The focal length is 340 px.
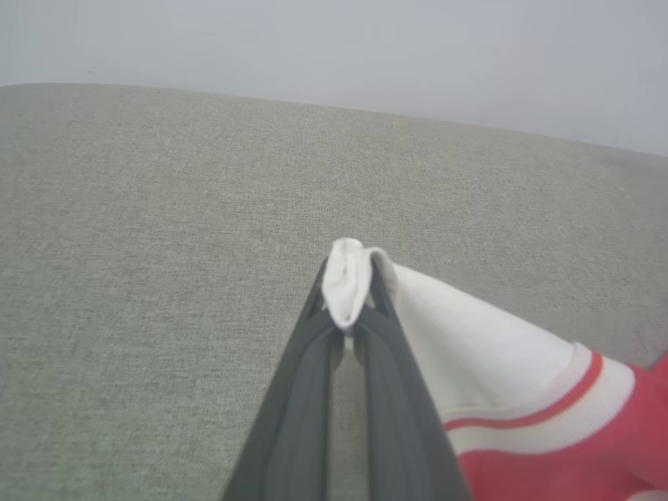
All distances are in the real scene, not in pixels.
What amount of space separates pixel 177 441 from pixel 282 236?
120 millimetres

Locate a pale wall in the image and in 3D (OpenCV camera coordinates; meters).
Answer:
(407, 48), at (0.111, -0.309, 0.496)

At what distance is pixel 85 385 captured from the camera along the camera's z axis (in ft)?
0.490

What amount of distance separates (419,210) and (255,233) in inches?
4.68

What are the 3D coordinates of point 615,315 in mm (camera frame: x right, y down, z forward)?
(179, 42, 200)

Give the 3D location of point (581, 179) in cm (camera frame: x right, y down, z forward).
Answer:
(24.9, -7.2, 31.6)

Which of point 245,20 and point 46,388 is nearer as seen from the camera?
point 46,388

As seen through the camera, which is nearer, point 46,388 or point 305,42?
point 46,388

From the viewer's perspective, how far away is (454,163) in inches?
12.10

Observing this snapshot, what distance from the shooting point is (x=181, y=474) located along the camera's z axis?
0.434 ft

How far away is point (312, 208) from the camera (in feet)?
0.784

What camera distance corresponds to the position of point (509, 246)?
0.232 m

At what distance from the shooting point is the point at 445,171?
29.3cm

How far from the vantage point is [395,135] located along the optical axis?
1.093 ft

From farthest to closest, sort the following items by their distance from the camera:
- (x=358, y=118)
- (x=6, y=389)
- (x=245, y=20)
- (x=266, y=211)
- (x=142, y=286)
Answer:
(x=245, y=20) > (x=358, y=118) > (x=266, y=211) > (x=142, y=286) > (x=6, y=389)

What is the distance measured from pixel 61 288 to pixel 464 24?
0.566 m

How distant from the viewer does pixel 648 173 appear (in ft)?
1.166

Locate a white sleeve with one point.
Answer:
[476,348]

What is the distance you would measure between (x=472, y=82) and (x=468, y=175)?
1.105 ft
